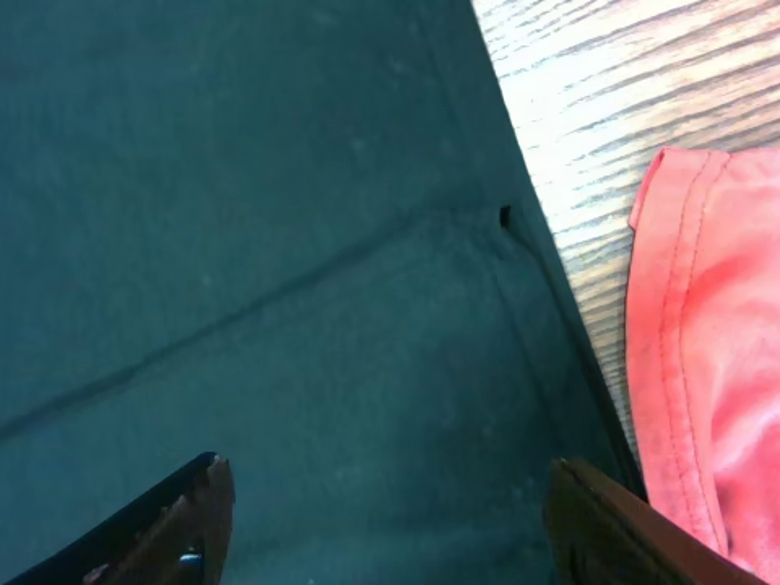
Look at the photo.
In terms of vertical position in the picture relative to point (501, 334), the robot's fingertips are further down.
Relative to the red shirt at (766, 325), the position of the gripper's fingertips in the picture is lower.
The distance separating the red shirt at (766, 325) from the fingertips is 5.8 in.
